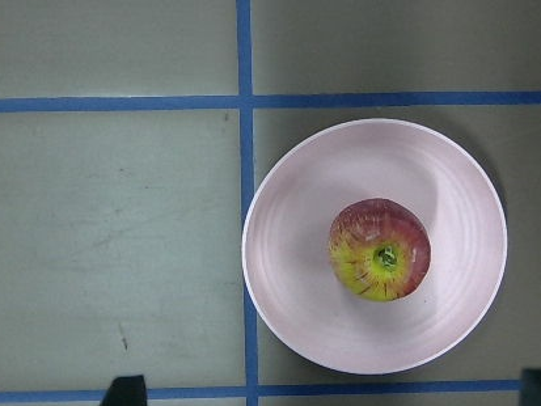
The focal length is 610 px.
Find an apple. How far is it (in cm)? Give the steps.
Location: (380, 252)
Edges: (379, 198), (379, 300)
Size in the image = 300 - 198 = 102 px
Real size ~ 7.0 cm
Depth = focal length * real size / size in the image = 610 * 7.0 / 102 = 41.9 cm
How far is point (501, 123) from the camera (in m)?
0.465
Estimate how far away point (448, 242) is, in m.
0.478
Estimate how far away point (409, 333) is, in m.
0.489
